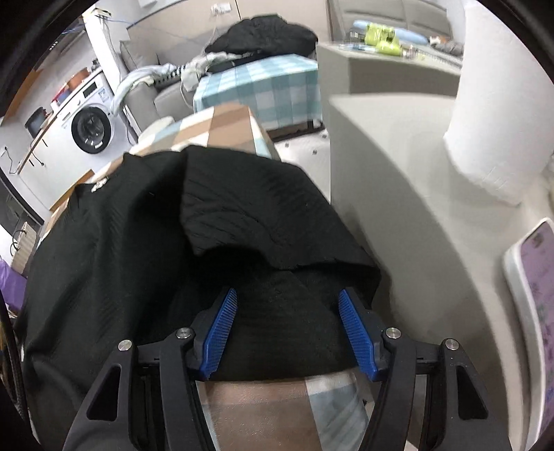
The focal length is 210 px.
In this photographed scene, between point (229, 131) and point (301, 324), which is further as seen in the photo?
point (229, 131)

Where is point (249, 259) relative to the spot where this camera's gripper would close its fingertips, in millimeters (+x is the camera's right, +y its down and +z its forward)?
(-23, -24, 2)

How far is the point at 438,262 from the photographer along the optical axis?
101 mm

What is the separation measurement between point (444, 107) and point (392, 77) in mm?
407

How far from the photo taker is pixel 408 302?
0.487 feet

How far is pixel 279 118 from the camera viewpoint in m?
0.968

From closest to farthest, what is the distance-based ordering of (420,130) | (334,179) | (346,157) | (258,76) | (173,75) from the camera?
1. (420,130)
2. (346,157)
3. (334,179)
4. (258,76)
5. (173,75)

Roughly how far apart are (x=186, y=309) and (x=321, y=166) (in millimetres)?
905

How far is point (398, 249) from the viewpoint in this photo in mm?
150

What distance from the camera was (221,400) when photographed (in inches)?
4.17

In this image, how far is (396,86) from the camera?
0.430 m

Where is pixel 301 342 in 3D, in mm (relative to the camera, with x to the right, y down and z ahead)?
(9, 55, 104)

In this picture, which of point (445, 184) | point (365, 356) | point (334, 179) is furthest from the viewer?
point (334, 179)

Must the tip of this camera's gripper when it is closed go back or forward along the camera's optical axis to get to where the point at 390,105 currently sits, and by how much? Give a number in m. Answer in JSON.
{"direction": "forward", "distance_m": 0.030}

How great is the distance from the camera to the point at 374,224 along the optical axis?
184 mm

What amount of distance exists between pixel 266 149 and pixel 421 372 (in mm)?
254

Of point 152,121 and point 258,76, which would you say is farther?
point 152,121

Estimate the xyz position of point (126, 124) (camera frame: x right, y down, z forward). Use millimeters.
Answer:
(-1542, -1125, 1419)

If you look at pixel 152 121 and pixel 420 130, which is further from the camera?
pixel 152 121

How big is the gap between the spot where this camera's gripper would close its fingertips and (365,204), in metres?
0.121

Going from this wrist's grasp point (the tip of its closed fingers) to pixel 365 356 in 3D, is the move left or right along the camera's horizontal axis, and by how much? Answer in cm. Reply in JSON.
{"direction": "right", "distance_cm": 3.1}

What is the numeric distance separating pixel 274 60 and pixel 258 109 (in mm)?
575

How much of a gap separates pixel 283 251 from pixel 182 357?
0.262ft

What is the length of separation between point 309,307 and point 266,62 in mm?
1534

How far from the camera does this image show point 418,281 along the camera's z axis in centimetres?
12.8

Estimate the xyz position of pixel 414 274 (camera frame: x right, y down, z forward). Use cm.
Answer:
(9.5, 2.6, 13.3)

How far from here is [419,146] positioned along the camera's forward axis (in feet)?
0.402
